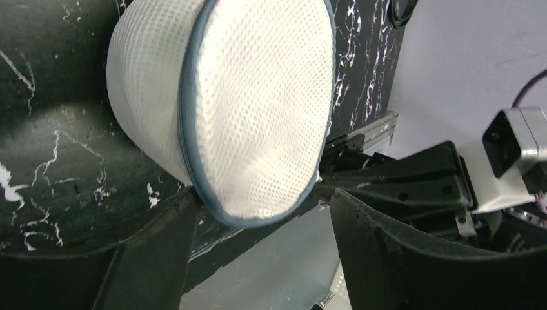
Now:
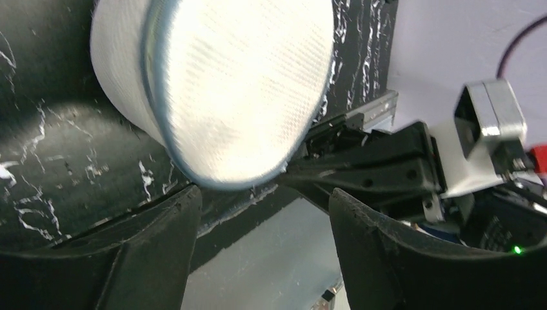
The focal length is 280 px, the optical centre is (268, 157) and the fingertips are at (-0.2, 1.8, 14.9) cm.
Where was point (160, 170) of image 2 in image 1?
[167, 190]
